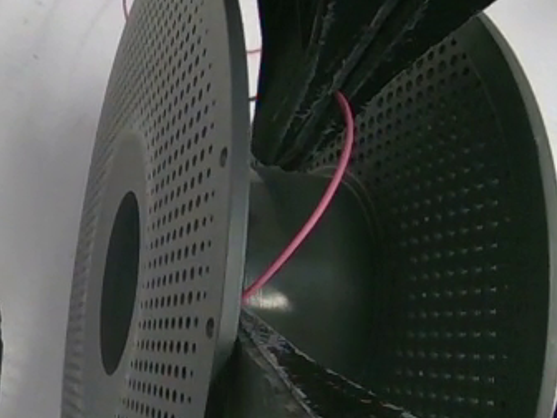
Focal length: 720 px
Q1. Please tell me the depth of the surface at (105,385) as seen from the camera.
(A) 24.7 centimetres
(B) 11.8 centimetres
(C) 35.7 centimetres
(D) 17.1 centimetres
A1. (D)

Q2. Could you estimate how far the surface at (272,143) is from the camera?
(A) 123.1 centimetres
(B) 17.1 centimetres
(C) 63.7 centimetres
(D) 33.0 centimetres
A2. (B)

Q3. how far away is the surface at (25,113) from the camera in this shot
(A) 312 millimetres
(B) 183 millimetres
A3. (A)

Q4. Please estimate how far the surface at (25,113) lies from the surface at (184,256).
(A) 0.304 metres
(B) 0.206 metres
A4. (B)

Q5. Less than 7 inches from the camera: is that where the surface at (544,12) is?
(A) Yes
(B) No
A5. (B)

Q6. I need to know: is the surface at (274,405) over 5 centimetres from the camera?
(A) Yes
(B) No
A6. (A)

